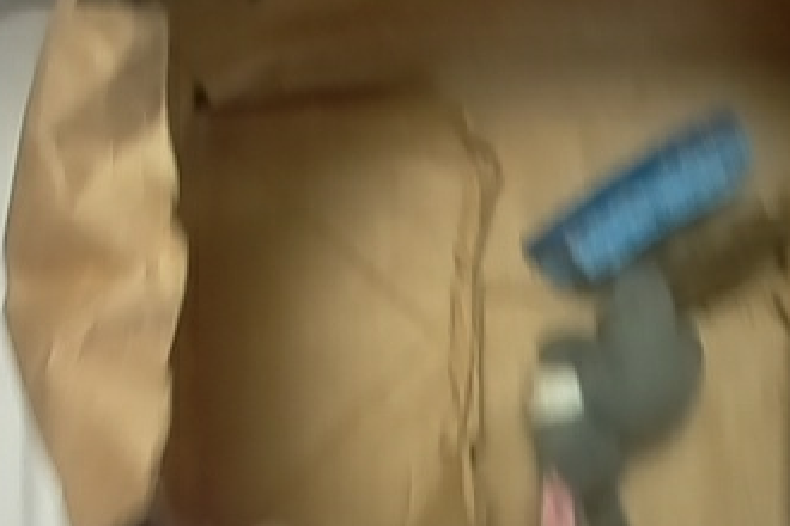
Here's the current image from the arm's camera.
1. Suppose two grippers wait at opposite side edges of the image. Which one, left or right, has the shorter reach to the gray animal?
right
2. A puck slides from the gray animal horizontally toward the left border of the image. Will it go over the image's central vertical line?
yes
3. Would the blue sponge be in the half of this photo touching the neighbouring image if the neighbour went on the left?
no
